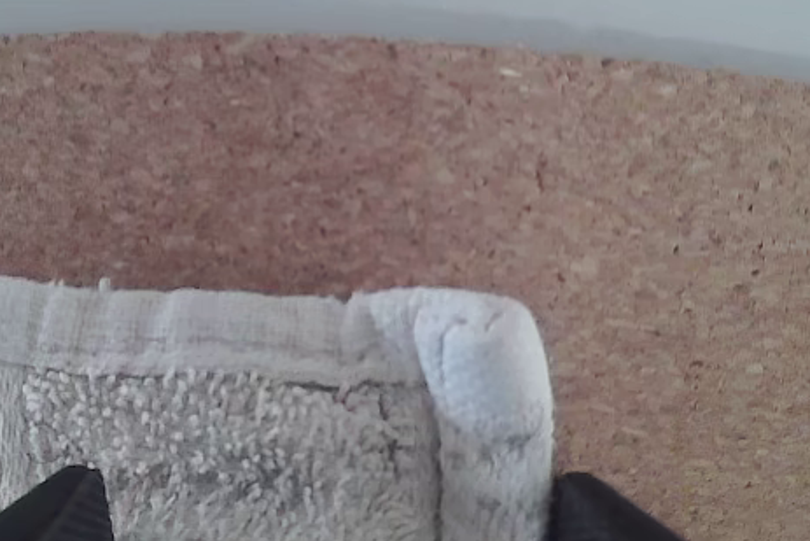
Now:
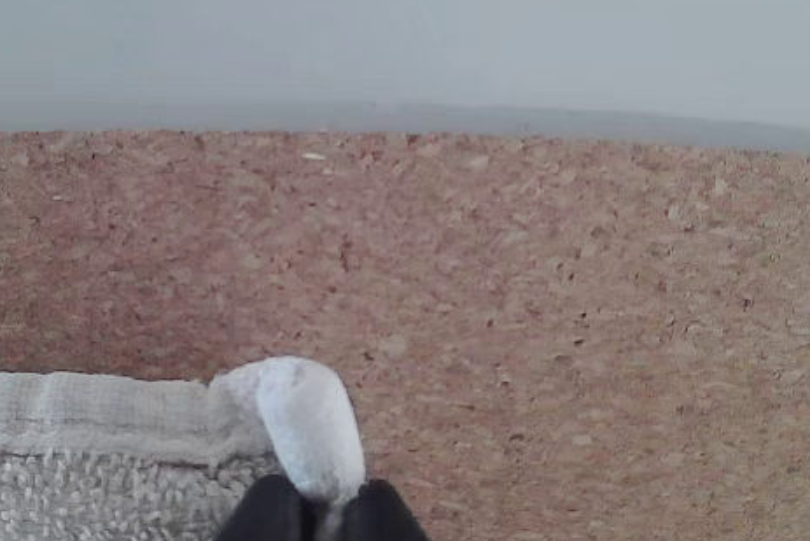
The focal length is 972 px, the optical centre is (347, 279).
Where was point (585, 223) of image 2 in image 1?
[762, 156]
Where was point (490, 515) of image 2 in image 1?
[667, 442]
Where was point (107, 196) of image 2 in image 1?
[292, 103]
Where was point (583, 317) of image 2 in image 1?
[760, 248]
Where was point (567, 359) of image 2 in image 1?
[745, 289]
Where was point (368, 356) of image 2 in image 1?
[560, 277]
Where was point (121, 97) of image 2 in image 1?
[301, 5]
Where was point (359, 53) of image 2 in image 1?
out of view
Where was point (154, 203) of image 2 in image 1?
[344, 112]
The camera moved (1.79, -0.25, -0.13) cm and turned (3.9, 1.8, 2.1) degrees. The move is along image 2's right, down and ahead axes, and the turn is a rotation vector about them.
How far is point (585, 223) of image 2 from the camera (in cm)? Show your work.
Match in image 1: (762, 156)
Lens distortion: too large to triangulate
Estimated depth ≈ 10.4 cm
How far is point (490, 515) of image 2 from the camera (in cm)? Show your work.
Match in image 1: (667, 442)
Lens distortion: too large to triangulate
Estimated depth ≈ 10.4 cm
